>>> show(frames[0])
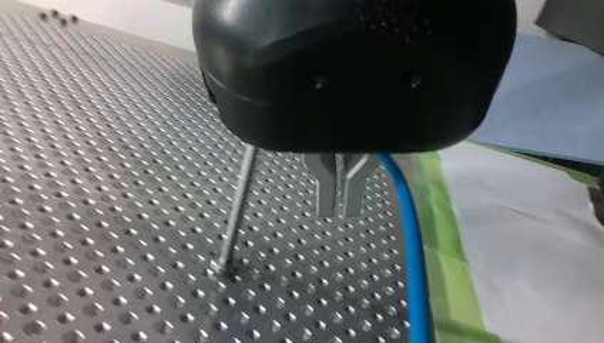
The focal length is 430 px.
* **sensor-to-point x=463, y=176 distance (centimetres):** 55.8
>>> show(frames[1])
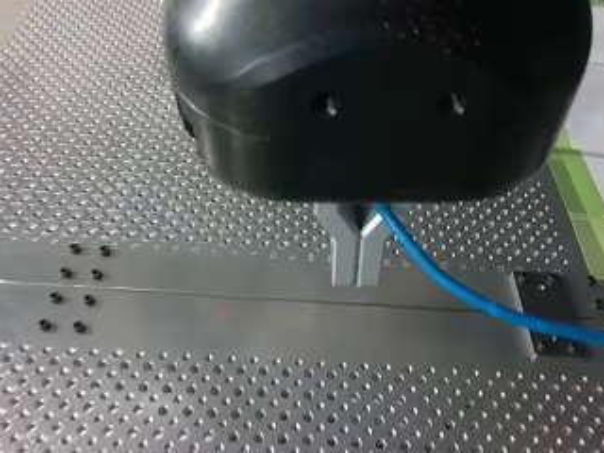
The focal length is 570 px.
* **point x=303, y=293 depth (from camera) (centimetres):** 56.1
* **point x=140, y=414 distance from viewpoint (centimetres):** 46.9
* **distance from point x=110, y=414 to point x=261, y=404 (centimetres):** 12.2
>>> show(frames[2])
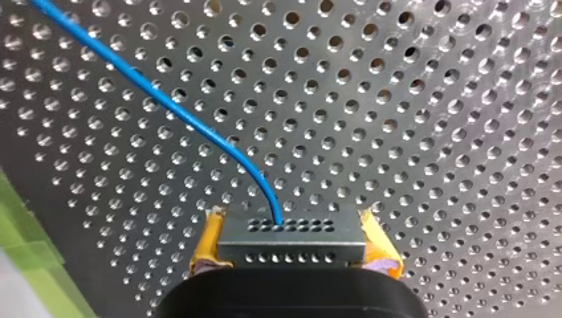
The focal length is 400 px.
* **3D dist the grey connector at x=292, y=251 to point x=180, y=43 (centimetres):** 17.0
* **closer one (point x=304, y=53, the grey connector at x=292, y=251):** grey connector at x=292, y=251
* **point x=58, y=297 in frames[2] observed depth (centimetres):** 34.4
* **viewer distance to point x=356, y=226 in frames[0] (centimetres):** 38.5
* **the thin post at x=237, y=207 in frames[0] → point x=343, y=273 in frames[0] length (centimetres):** 10.6
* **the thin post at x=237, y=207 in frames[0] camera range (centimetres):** 26.8
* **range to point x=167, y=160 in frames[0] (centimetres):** 39.4
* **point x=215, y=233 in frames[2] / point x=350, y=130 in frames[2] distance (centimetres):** 15.9
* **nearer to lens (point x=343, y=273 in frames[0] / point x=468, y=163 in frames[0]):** point x=343, y=273 in frames[0]
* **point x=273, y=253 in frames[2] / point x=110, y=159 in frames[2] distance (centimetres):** 20.3
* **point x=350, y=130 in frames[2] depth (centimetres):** 25.8
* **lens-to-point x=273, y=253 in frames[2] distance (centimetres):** 10.9
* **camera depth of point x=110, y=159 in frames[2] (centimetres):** 27.4
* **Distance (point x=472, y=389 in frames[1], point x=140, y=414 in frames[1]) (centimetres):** 28.4
